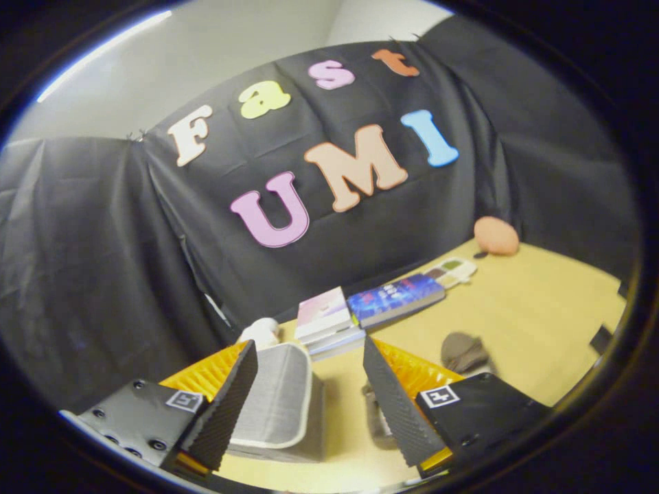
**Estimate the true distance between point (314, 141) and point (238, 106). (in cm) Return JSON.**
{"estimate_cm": 42.7}

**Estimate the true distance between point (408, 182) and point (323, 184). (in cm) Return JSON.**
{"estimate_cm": 35.3}

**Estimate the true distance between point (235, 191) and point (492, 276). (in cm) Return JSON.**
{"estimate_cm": 101.1}

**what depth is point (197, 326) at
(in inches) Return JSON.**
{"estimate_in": 32.6}

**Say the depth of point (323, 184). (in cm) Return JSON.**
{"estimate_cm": 86.4}

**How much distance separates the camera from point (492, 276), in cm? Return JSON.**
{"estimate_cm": 55.3}

